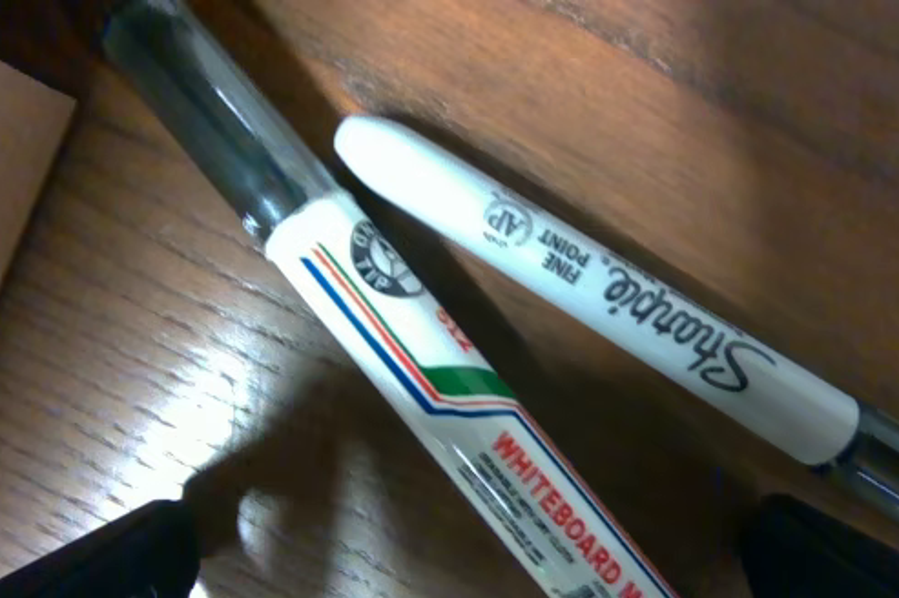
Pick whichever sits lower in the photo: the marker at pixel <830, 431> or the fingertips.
In the photo, the fingertips appear lower than the marker at pixel <830, 431>.
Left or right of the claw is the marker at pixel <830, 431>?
Confirmed: right.
